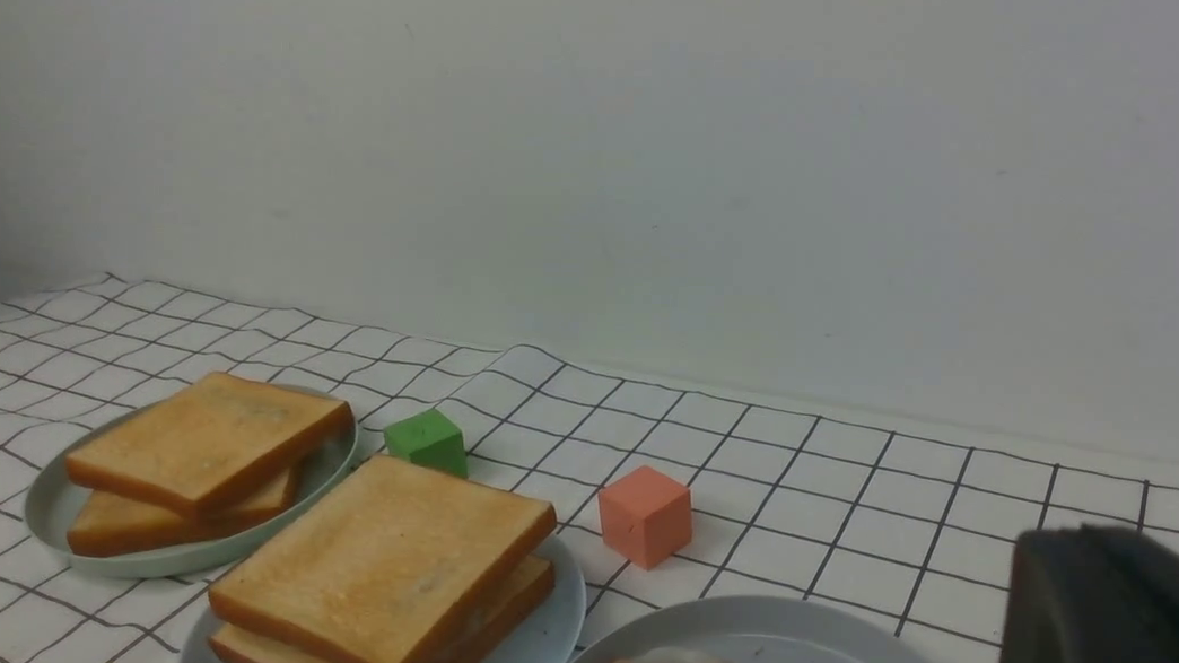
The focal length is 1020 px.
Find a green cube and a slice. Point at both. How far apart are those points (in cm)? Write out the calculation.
Green cube: at (422, 437), depth ≈ 60.3 cm
Slice: at (363, 586), depth ≈ 46.7 cm
Gap across the image ≈ 5.8 cm
Depth gap = 60.3 − 46.7 = 13.6 cm
Total distance = √(gap across the image² + depth gap²) = √(5.8² + 13.6²) = 14.8 cm
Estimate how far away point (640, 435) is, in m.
0.657
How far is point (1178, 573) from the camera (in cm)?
8.7
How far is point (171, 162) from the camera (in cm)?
83.3
